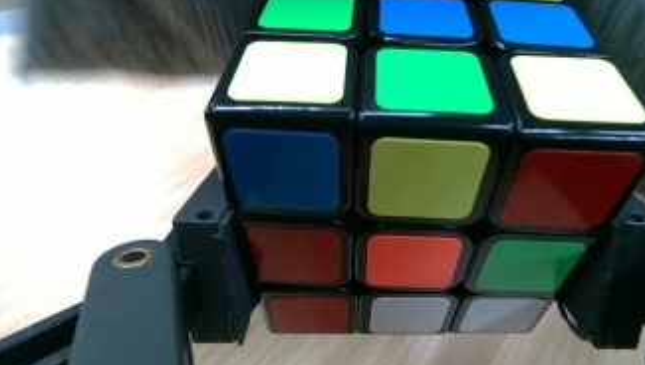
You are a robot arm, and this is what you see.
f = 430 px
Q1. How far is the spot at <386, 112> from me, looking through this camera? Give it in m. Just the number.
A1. 0.061

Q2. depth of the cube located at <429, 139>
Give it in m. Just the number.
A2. 0.062

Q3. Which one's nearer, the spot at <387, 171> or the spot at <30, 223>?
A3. spot at <387, 171>

